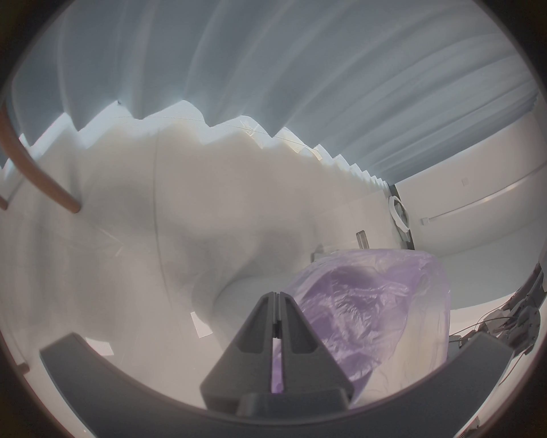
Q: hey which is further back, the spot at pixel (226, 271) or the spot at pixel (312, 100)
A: the spot at pixel (312, 100)
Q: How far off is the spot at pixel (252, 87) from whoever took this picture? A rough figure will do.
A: ~31 cm
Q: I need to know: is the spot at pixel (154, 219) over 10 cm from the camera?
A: yes
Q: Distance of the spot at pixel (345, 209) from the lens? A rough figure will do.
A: ~68 cm
